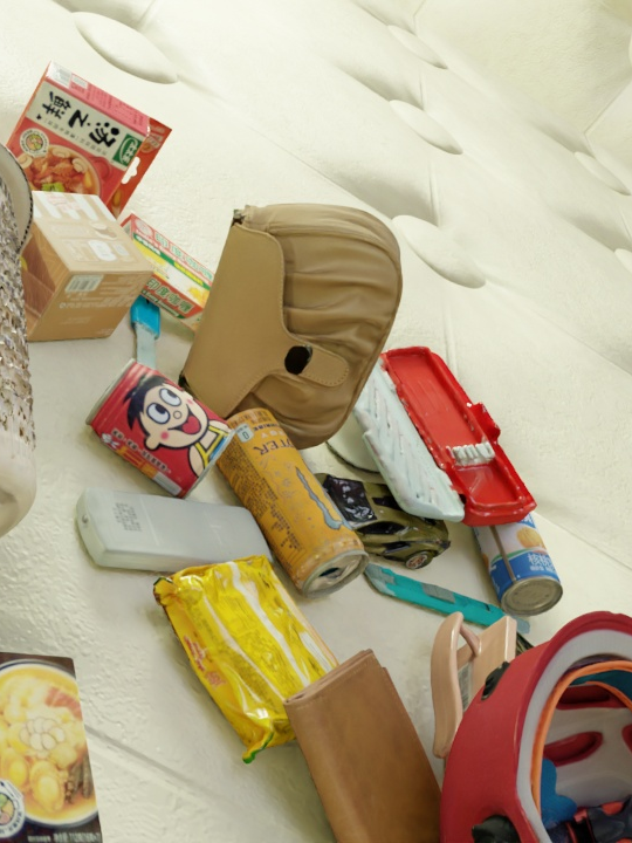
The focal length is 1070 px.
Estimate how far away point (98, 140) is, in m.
0.950
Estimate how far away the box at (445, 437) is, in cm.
95.0
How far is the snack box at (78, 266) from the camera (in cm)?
86.1
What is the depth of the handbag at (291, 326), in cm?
85.7
